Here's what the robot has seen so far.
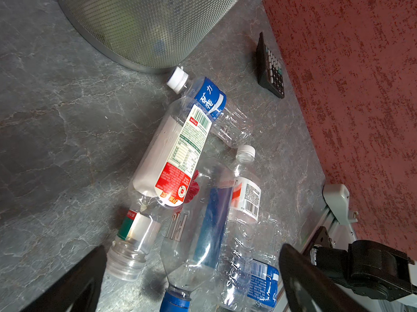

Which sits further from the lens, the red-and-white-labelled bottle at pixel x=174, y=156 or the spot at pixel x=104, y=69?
The spot at pixel x=104, y=69.

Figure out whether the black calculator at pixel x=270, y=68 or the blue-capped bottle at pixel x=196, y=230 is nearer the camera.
The blue-capped bottle.

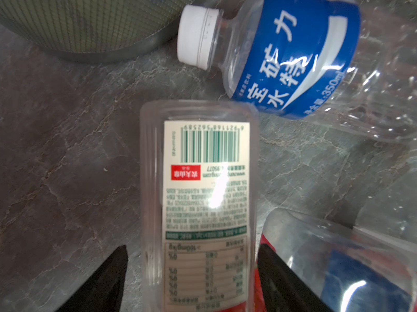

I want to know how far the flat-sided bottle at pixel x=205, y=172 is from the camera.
Approx. 7.4 centimetres.

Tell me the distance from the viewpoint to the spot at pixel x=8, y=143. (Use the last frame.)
Approx. 13.3 centimetres.

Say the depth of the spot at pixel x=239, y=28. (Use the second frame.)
Approx. 9.6 centimetres.

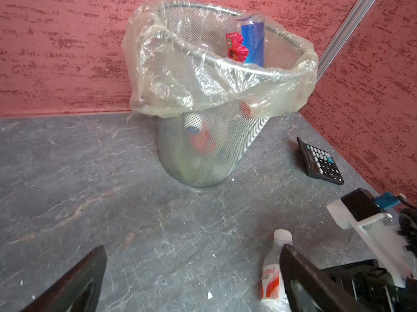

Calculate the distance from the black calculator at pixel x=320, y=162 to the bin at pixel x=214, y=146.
Approx. 41.3 centimetres.

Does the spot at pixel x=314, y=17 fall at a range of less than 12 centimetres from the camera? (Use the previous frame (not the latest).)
Yes.

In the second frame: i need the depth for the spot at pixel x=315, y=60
Approx. 8.8 centimetres.

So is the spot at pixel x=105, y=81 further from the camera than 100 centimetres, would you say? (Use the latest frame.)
No.

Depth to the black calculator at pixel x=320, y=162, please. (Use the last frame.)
Approx. 56.6 centimetres.

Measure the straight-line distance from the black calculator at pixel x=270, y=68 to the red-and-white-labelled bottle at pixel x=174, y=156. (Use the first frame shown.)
Approx. 42.2 centimetres.

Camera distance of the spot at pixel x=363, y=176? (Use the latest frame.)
Approx. 67.2 centimetres.

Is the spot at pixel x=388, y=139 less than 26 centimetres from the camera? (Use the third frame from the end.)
No.

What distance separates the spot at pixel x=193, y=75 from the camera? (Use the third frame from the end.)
Approx. 33.9 centimetres.

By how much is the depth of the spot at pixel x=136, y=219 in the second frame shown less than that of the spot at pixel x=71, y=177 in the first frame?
4.3 centimetres.

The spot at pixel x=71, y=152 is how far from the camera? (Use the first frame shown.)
Approx. 18.7 centimetres.

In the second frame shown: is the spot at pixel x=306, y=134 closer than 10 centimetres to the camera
No.

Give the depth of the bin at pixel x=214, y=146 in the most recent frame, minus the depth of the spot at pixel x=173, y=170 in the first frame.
11.8 centimetres.

